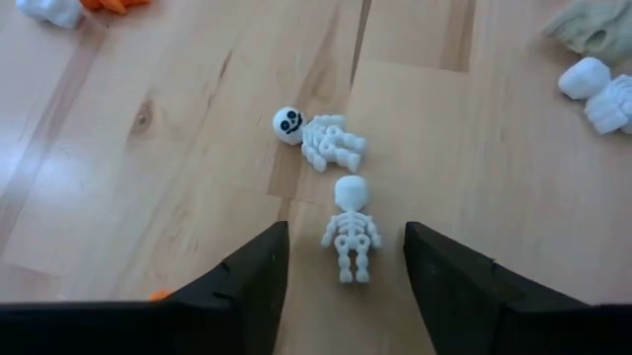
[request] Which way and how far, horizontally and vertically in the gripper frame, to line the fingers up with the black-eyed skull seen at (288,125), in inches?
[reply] Move the gripper 0.8 in left and 1.4 in up.
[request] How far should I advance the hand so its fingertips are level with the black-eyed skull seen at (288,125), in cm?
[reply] Close to 1.8 cm.
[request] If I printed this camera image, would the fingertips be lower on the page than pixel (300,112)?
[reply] Yes.
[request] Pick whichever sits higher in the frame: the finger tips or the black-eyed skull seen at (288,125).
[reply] In the frame, the black-eyed skull seen at (288,125) appears higher than the finger tips.
